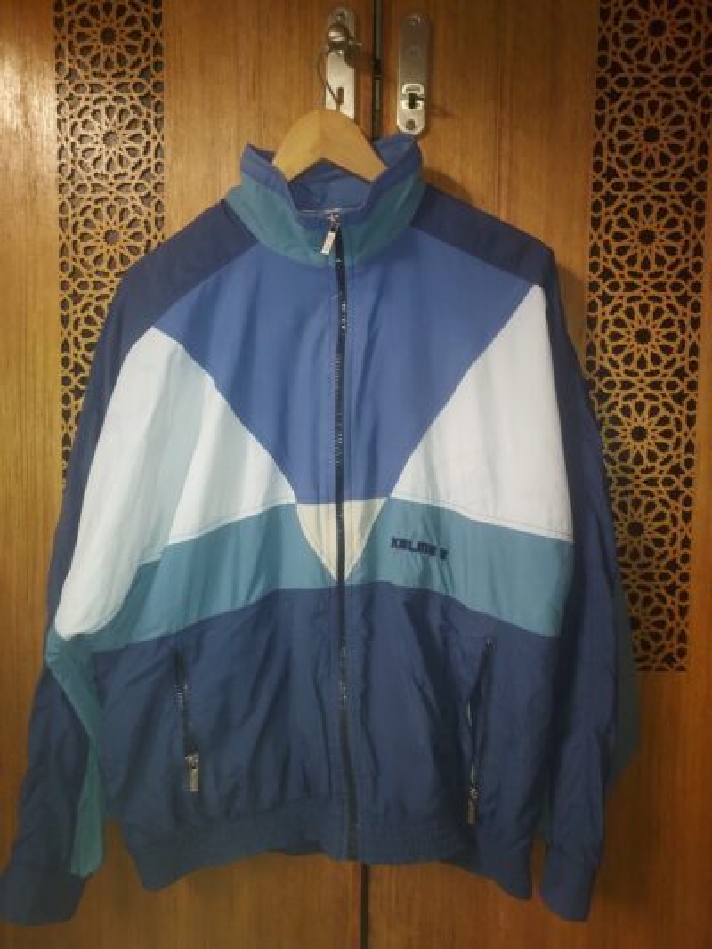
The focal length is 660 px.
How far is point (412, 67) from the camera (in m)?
0.74
